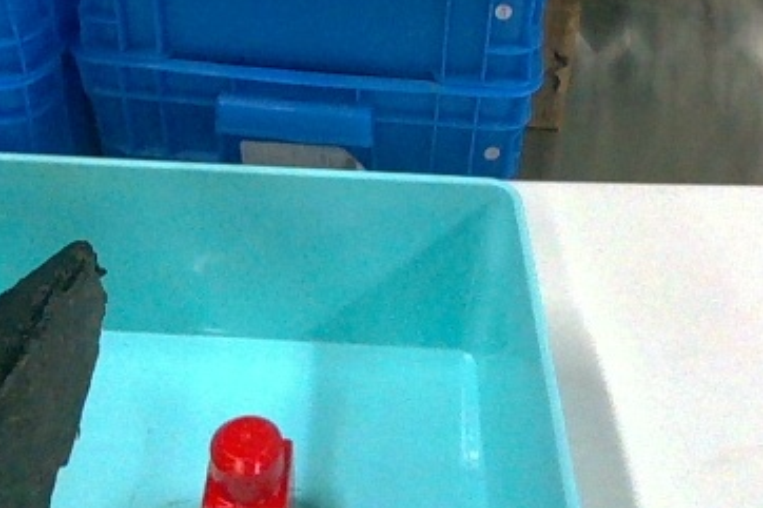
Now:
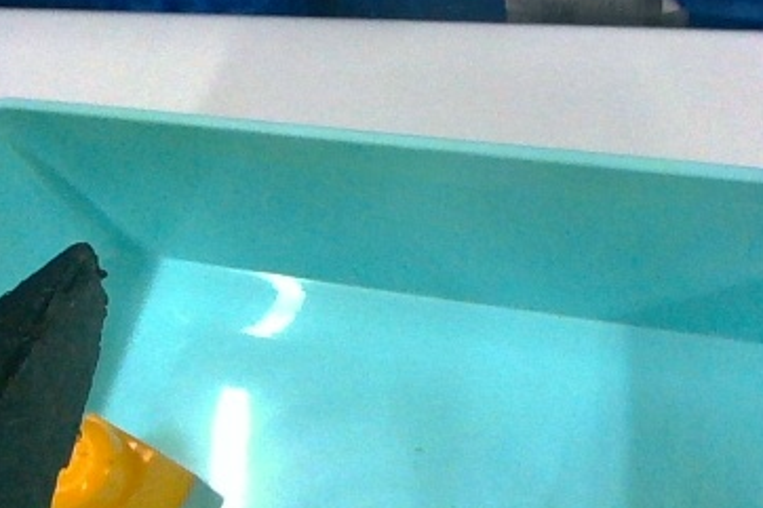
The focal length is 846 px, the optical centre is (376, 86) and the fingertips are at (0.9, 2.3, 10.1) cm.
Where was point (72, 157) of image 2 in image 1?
out of view
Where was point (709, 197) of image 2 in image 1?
[353, 193]
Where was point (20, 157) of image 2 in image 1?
out of view
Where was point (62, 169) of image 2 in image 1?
out of view
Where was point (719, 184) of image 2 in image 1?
[360, 182]
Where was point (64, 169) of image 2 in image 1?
out of view
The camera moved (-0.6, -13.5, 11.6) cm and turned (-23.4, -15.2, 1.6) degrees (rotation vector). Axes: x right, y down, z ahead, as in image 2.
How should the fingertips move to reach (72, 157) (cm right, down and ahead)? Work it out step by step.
In image 1: out of view, so can't triangulate
Depth by eye ≈ 29.9 cm
Right of the camera = (x - centre x) · depth / focal length = (72 - 376) · 29.9 / 846 = -10.7 cm
Down from the camera = (y - centre y) · depth / focal length = (157 - 86) · 29.9 / 846 = 2.5 cm
From the fingertips = (right, down, depth) - fingertips = (-10.7, 2.5, 29.9) - (0.9, 2.3, 10.1) = (-11.6, 0.2, 19.8) cm
Is that point where the fingertips would close? no
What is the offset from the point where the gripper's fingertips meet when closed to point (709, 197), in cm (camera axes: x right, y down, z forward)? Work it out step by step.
In image 1: (353, 193)
Lens distortion: small
Without the rotation = (353, 193) rotated by (23.4, 15.2, -1.6) degrees = (586, -167)
Disparity in y = -167 - 197 = -364 px
Pixels from centre = -167 - 86 = -253 px
Depth = (focal length · move down - pixels from centre · move ahead) / disparity = (846 · (-13.5) - (-253) · 11.6) / (-364) = (-11421 - (-2934.8)) / (-364) = -8486.2 / (-364) = 23.3 cm
Right of the camera = (x - centre x) · depth / focal length = (709 - 376) · 23.3 / 846 = 9.2 cm
Down from the camera = (y - centre y) · depth / focal length = (197 - 86) · 23.3 / 846 = 3.1 cm
From the fingertips = (right, down, depth) - fingertips = (9.2, 3.1, 23.3) - (0.9, 2.3, 10.1) = (8.3, 0.8, 13.2) cm
Is that point where the fingertips would close? no
